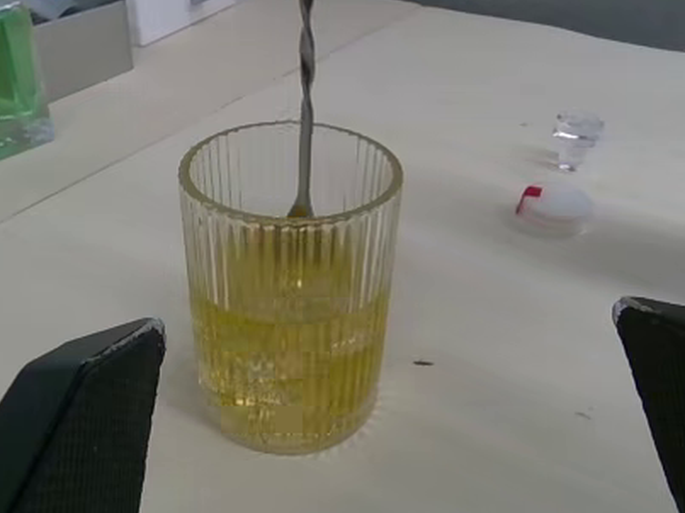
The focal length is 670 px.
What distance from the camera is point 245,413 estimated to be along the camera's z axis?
0.23 meters

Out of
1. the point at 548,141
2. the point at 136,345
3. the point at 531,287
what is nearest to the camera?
the point at 136,345

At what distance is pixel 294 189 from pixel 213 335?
2.32 inches

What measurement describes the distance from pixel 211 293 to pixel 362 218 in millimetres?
55

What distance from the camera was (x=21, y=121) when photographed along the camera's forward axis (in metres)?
0.40

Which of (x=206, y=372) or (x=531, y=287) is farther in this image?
(x=531, y=287)

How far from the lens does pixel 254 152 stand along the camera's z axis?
229mm

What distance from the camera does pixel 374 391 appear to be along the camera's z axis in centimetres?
24.6

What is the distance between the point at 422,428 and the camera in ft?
0.81

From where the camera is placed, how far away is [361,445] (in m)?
0.24

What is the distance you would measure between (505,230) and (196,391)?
19.1 cm

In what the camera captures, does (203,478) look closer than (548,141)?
Yes

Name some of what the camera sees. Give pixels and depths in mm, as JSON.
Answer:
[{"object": "liquid", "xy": [291, 357], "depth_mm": 212}]

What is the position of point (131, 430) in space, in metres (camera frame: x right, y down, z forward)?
(-0.027, 0.022, 0.085)

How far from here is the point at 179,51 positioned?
58.5 cm

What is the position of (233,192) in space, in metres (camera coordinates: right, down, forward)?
(-0.037, -0.021, 0.226)

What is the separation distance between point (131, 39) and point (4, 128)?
218mm

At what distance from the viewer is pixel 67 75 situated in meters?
0.48
